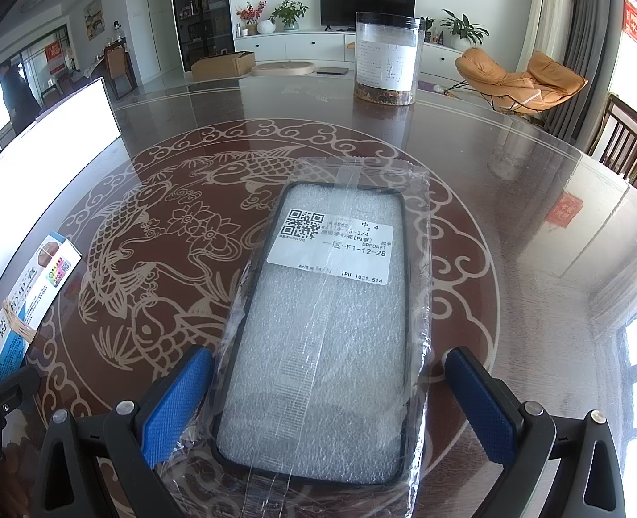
Weighing pixel (160, 450) against pixel (263, 192) for camera distance, the nearer is pixel (160, 450).
In this photo, of pixel (328, 68) and pixel (444, 222), the more distant one is pixel (328, 68).
Pixel (205, 46) lies at roughly 98.5 in from the camera.
Pixel (170, 376) is at a depth of 3.0 in.
From the lens, pixel (328, 53) is about 87.3 in away.
The distance of pixel (205, 46) from pixel (444, 222) is about 153.7 in.
